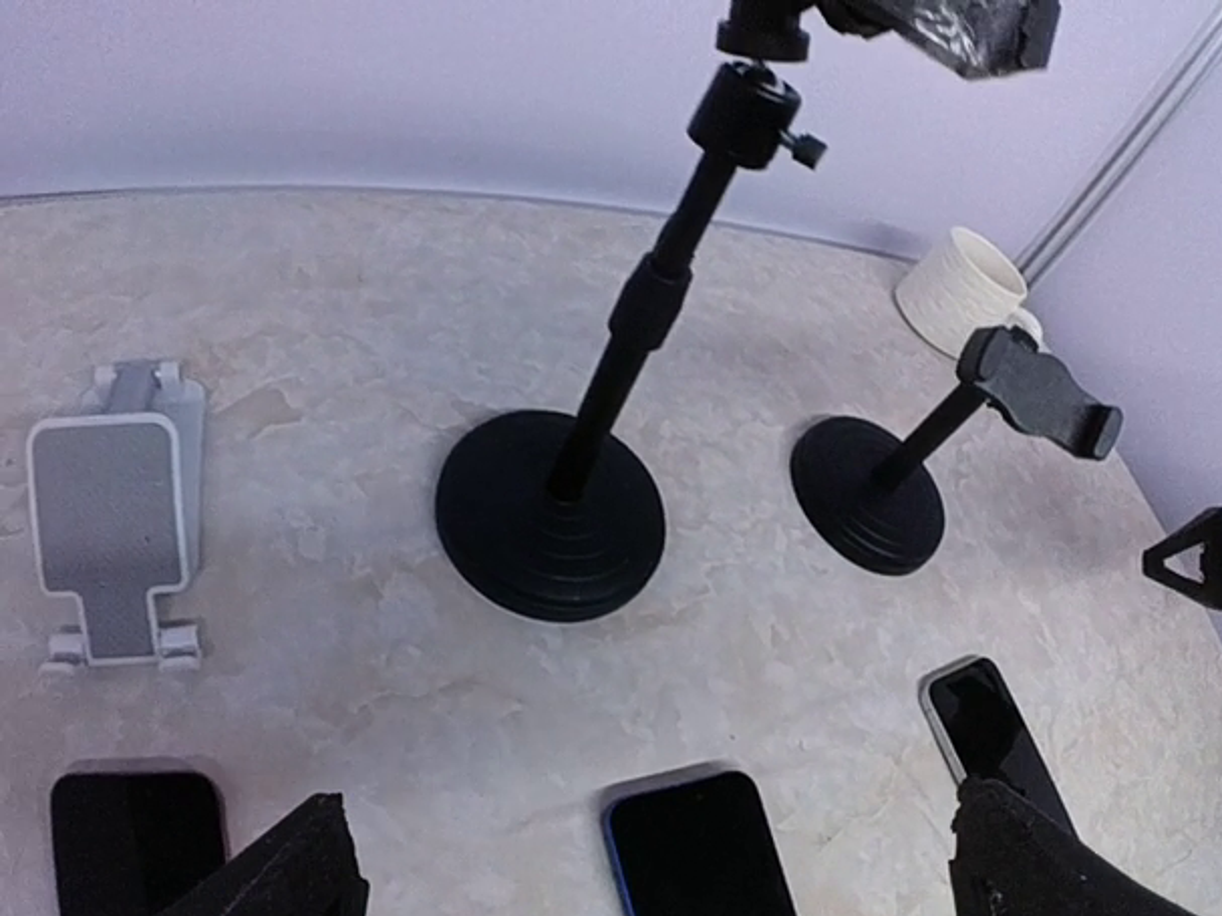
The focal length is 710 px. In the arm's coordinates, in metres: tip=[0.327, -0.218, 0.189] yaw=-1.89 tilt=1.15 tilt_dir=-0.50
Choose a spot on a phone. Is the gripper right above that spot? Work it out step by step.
Phone: pixel (691, 846)
Going straight down, the gripper lands at: (471, 905)
Gap right in the image: about 0.086 m
Gap up in the image: about 0.029 m
Image right, in the arm's axes = (cos(yaw), sin(yaw)) = (cos(-1.89), sin(-1.89)) = (-0.314, -0.949)
Image up, in the arm's axes = (-sin(yaw), cos(yaw)) = (0.949, -0.314)
Move = gap right * image right + gap up * image up = 0.086 * (-0.314, -0.949) + 0.029 * (0.949, -0.314) = (0.001, -0.091) m
Target = tip + move = (0.327, -0.218) + (0.001, -0.091) = (0.328, -0.309) m
Length of the move = sqrt(0.001^2 + (-0.091)^2) = 0.091 m
Lined up (within 0.02 m)? 0.091 >= 0.02, so no
